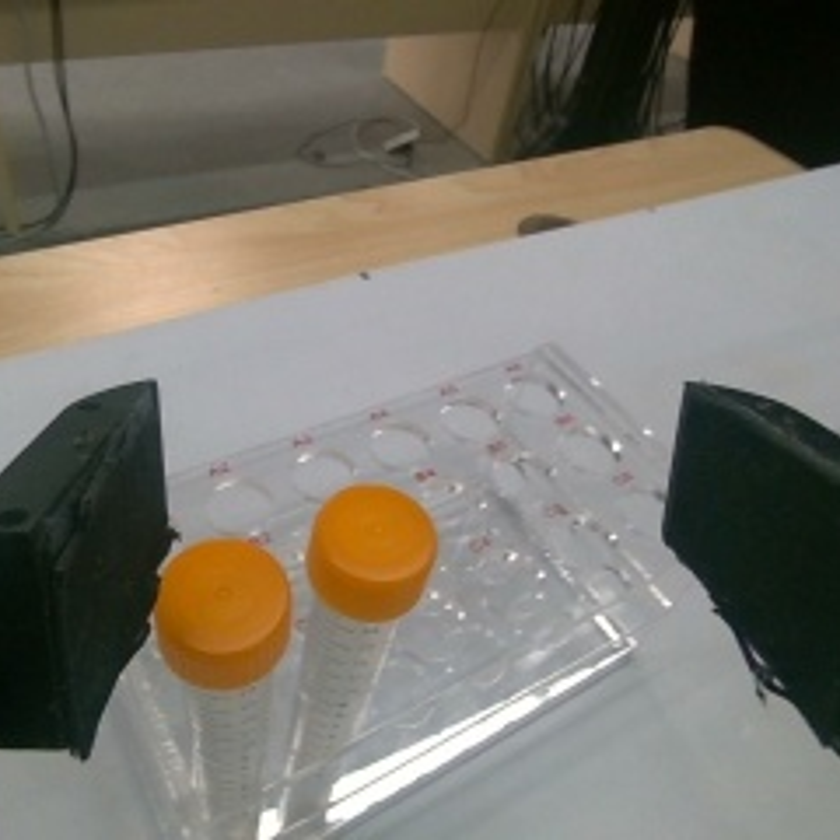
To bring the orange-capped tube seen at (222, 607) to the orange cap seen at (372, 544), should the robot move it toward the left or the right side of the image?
Right.

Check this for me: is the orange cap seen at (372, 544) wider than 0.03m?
No.

